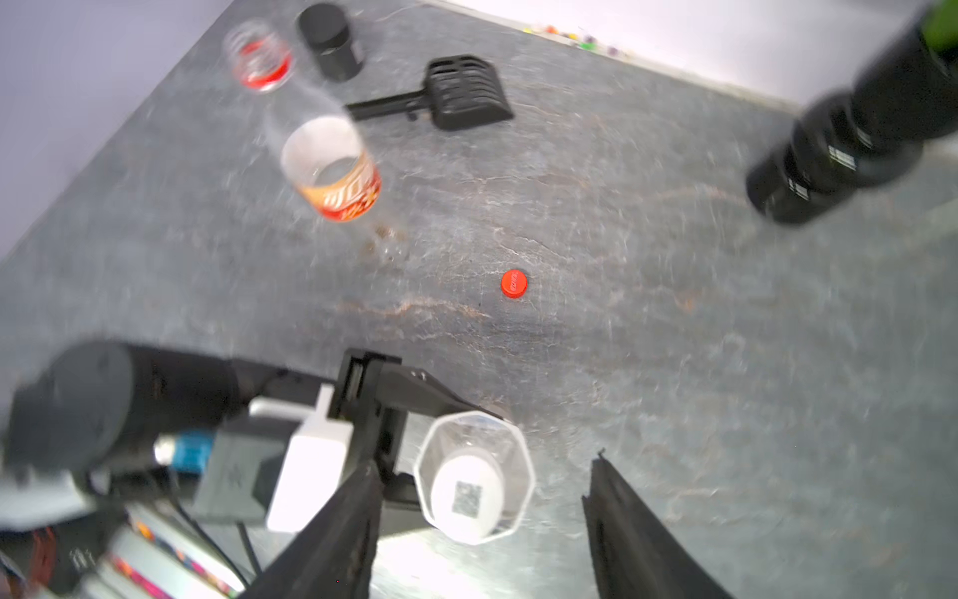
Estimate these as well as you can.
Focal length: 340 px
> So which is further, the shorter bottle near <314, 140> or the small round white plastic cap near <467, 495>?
shorter bottle
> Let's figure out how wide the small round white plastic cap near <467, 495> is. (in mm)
30
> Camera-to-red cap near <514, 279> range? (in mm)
382
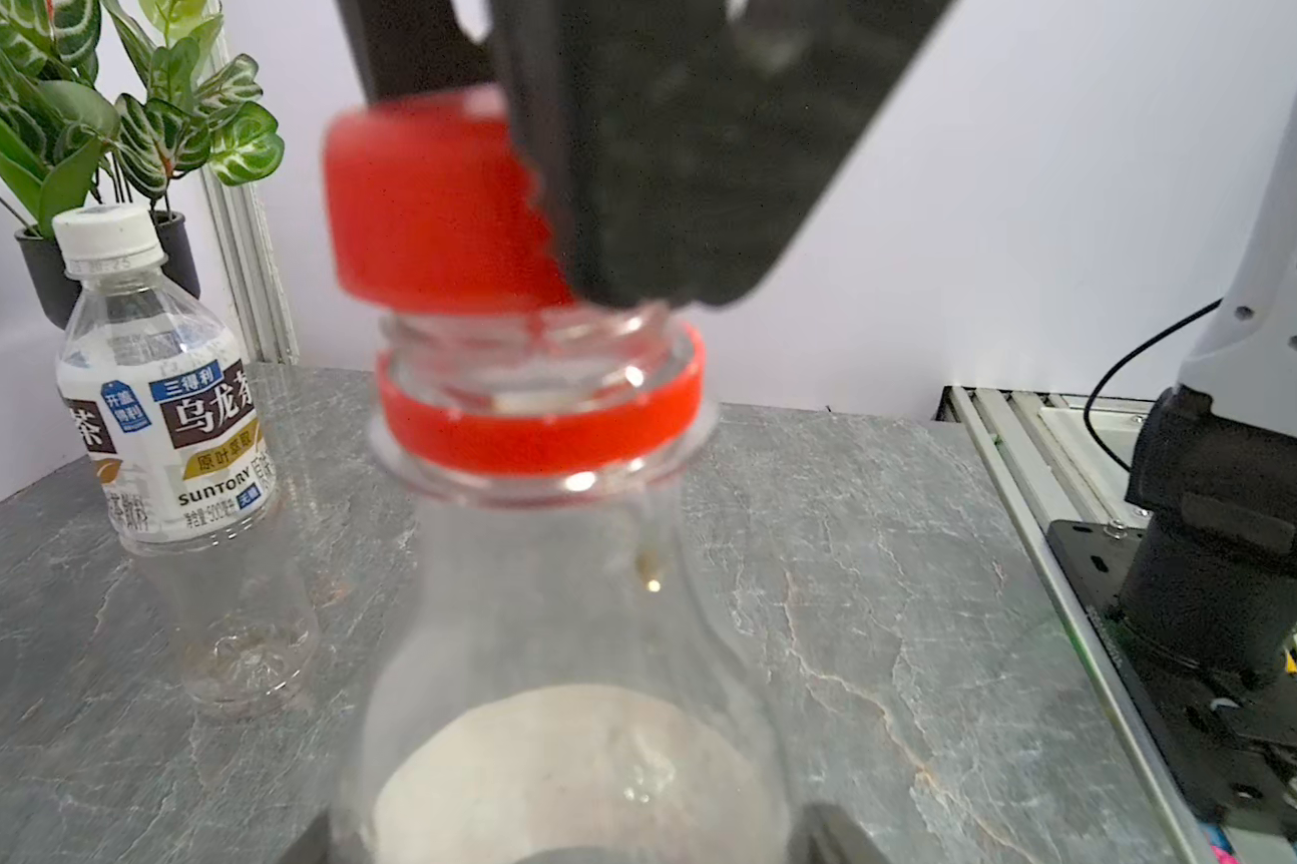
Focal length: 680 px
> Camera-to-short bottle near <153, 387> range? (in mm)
249
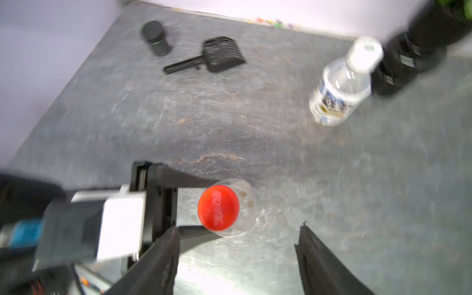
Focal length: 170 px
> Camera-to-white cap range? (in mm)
190
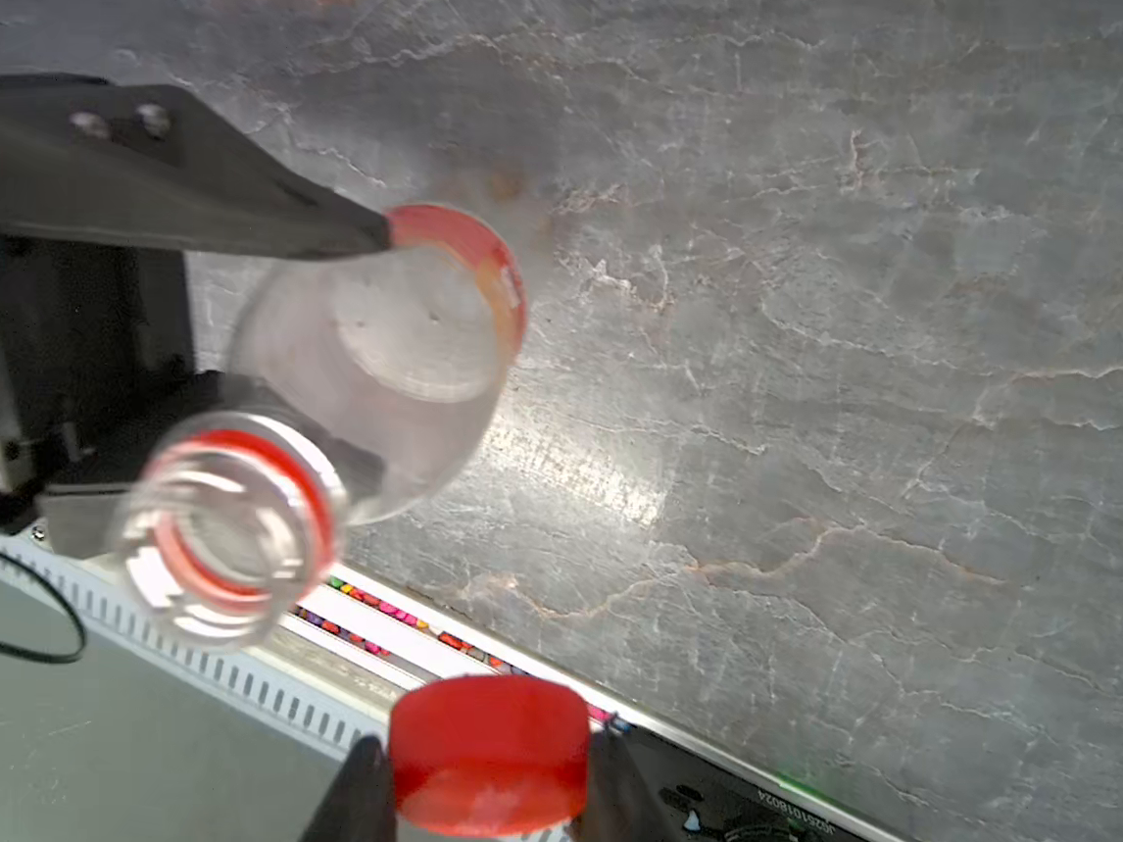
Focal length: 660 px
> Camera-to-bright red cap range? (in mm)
87
